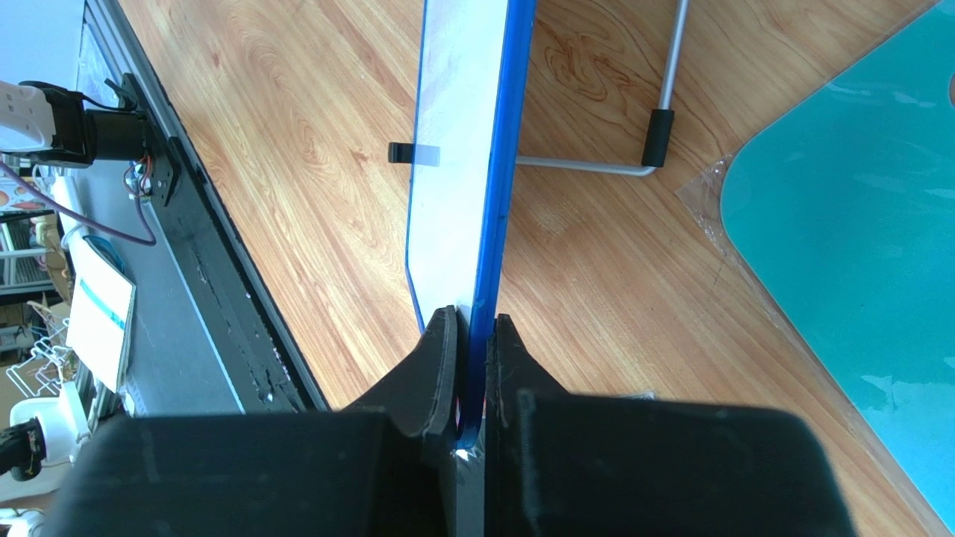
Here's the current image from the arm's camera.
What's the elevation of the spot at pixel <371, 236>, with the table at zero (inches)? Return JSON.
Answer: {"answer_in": 0.0}
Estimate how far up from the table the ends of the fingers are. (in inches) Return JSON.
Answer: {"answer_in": 5.2}
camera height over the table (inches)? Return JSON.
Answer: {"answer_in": 9.6}
